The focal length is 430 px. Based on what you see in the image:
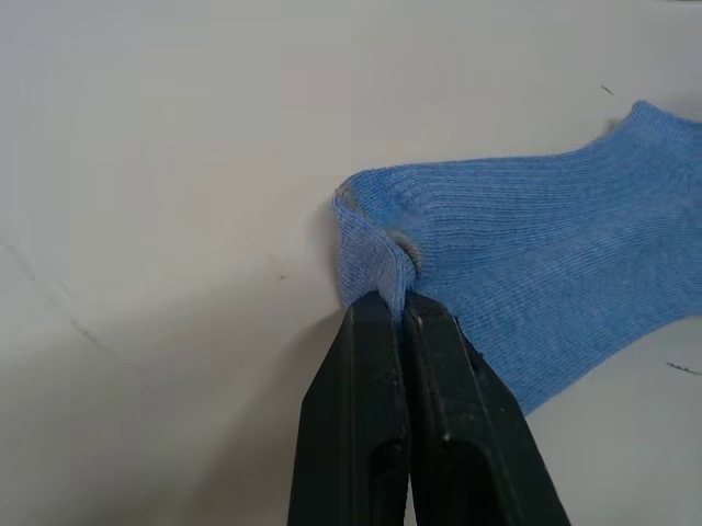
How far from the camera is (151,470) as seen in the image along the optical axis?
0.081m

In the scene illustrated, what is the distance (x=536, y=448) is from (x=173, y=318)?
0.249 ft

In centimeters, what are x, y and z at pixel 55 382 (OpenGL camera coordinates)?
(-5.7, -2.4, -8.3)

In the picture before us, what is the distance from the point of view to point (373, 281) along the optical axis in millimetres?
99

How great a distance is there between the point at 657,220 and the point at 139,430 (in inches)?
6.60

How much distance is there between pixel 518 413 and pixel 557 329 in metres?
0.056

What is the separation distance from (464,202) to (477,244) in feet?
0.040

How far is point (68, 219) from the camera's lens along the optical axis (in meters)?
0.099

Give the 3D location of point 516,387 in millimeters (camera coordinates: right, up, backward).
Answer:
(39, -30, -102)

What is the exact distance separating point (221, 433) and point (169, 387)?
14mm

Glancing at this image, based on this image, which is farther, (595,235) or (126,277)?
(595,235)

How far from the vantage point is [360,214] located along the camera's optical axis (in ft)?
0.356

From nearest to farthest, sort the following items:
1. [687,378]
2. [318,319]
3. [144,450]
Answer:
[144,450], [318,319], [687,378]

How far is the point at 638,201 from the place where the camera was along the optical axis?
0.509ft

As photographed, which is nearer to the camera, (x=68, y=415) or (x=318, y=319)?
(x=68, y=415)

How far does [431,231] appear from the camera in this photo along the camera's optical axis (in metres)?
0.109

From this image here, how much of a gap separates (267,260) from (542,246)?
79 millimetres

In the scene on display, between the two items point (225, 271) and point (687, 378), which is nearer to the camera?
point (225, 271)

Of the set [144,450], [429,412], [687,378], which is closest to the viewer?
[429,412]

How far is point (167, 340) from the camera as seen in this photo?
3.67 inches

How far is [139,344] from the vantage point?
9.1 centimetres

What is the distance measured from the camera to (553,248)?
0.126 m

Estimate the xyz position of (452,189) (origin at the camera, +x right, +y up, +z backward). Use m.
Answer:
(0.028, 0.020, -0.118)
